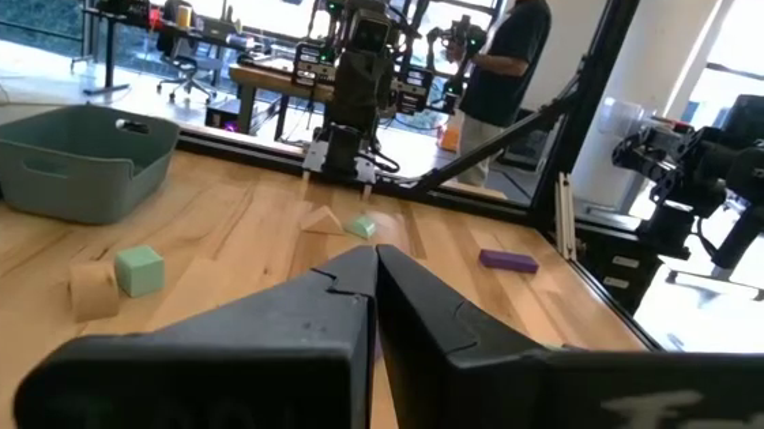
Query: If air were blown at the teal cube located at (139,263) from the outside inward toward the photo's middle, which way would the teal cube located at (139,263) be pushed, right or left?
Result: right
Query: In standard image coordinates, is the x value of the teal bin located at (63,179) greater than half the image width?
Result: no
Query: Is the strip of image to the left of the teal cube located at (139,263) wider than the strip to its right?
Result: no
